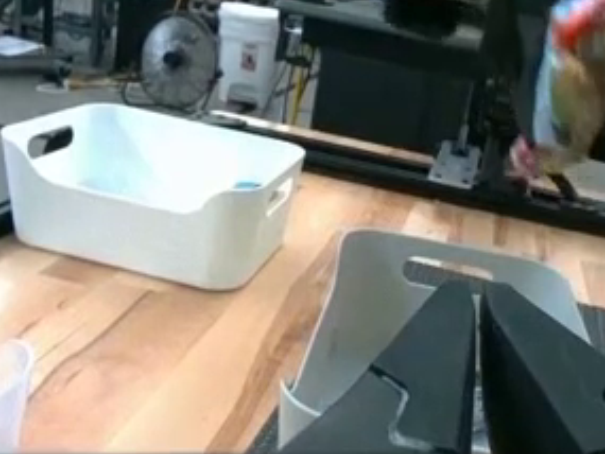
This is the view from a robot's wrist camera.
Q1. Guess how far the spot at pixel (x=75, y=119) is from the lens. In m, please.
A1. 0.740

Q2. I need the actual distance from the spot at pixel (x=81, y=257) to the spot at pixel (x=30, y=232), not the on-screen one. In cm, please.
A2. 5.4

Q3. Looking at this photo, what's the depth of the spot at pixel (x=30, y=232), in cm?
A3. 66.2

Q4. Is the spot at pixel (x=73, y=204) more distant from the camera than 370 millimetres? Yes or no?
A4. yes

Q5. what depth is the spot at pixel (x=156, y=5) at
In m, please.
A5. 4.068

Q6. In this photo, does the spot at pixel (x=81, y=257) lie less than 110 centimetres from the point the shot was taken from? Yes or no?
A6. yes

